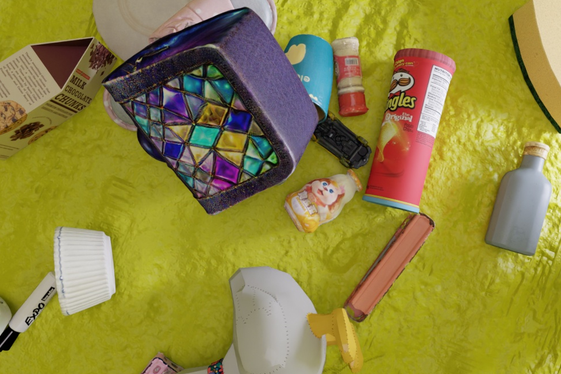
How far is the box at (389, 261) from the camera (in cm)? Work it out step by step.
Edges: (426, 214), (351, 318)
Actual span parallel to the image plane ≈ 18.3 cm
Apparent span = √((426 - 351)² + (318 - 214)²) = 128 px
Focal length ≈ 530 px
Depth = focal length · actual span / apparent span = 530 · 18.3 / 128 = 75.8 cm
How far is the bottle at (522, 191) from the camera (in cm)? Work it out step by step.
Edges: (538, 142), (508, 250)
Actual span parallel to the image plane ≈ 16.4 cm
Apparent span = √((538 - 508)² + (250 - 142)²) = 112 px
Depth = focal length · actual span / apparent span = 530 · 16.4 / 112 = 77.6 cm
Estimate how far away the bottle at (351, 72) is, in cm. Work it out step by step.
Edges: (344, 37), (353, 115)
Actual span parallel to the image plane ≈ 11.3 cm
Apparent span = √((353 - 344)² + (115 - 37)²) = 79 px
Depth = focal length · actual span / apparent span = 530 · 11.3 / 79 = 75.8 cm
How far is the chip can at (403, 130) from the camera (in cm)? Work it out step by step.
Edges: (428, 50), (391, 207)
Actual span parallel to the image plane ≈ 22.6 cm
Apparent span = √((428 - 391)² + (207 - 50)²) = 161 px
Depth = focal length · actual span / apparent span = 530 · 22.6 / 161 = 74.4 cm
